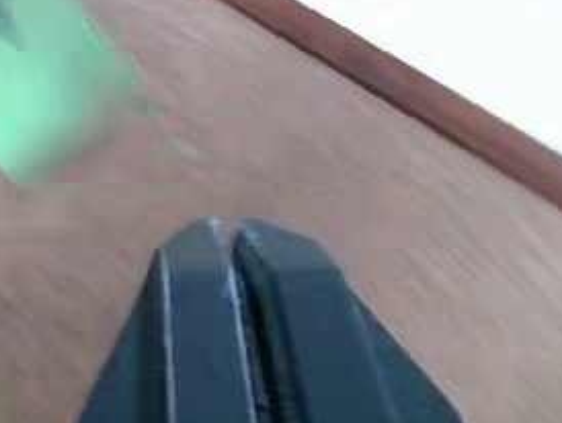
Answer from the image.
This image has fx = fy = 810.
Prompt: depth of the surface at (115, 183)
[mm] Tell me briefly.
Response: The surface at (115, 183) is at a depth of 197 mm.

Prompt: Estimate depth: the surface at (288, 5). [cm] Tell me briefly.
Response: The z-distance from the camera to the surface at (288, 5) is 26.3 cm.

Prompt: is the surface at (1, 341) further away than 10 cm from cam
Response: Yes

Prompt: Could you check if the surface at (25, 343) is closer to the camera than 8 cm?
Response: No

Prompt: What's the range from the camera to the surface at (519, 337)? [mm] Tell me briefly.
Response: The camera sees the surface at (519, 337) at a depth of 195 mm.

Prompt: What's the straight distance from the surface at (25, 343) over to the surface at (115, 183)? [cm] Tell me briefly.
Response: The distance of the surface at (25, 343) from the surface at (115, 183) is about 5.1 cm.

